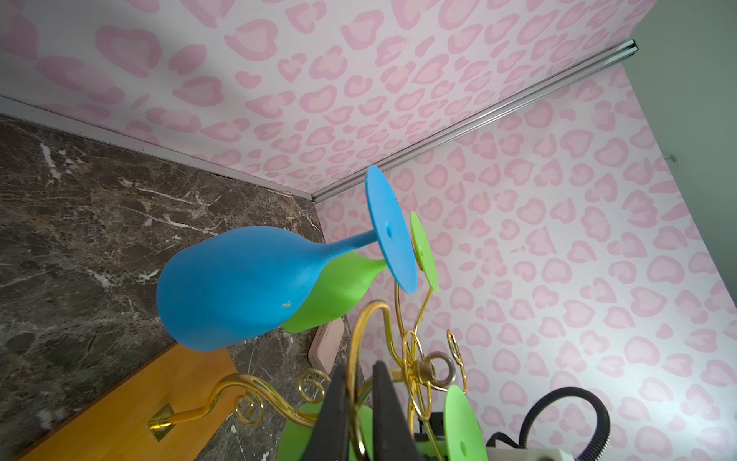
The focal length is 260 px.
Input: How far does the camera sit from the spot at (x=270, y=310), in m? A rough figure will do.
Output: approx. 0.16 meters
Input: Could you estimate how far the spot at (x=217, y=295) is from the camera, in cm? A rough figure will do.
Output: approx. 16 centimeters
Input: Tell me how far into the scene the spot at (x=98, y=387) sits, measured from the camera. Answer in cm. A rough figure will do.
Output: approx. 27 centimeters
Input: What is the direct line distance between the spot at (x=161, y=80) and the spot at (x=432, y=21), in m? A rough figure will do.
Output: approx. 0.40 meters
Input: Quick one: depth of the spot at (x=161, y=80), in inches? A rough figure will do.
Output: approx. 13 inches
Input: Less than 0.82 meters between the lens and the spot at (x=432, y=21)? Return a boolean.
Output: true
